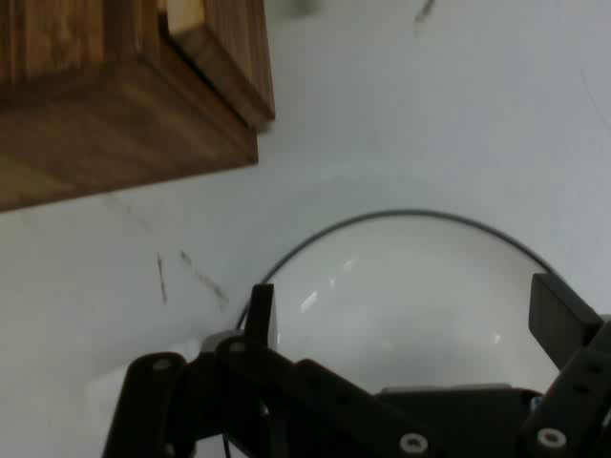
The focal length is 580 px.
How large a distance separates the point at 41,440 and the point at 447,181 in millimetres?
265

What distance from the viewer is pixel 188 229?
0.34 metres

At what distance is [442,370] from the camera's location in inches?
11.19

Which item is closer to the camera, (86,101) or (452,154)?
(86,101)

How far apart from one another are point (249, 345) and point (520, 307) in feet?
0.61

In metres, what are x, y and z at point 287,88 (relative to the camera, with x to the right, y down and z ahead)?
(-0.011, -0.083, 0.341)

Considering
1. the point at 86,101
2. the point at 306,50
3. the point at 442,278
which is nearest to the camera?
the point at 86,101

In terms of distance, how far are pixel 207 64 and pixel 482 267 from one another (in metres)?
0.16

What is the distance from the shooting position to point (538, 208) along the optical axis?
11.59 inches

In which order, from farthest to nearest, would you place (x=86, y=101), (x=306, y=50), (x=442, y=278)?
(x=306, y=50), (x=442, y=278), (x=86, y=101)

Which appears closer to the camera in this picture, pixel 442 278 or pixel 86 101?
pixel 86 101

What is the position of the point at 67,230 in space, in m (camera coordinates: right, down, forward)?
(-0.145, 0.001, 0.352)

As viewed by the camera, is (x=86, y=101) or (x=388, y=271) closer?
(x=86, y=101)

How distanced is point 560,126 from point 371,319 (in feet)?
0.46

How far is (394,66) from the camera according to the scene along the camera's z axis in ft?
1.08

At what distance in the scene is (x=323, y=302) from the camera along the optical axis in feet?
0.98

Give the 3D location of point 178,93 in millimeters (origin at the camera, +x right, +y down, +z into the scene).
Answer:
(-53, -56, 240)

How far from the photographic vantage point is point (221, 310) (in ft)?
1.05

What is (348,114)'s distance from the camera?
1.080 ft

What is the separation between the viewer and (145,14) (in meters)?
0.21

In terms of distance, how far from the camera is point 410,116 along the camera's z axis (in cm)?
32.1

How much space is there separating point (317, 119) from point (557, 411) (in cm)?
25.3

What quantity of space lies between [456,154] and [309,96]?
0.09 metres
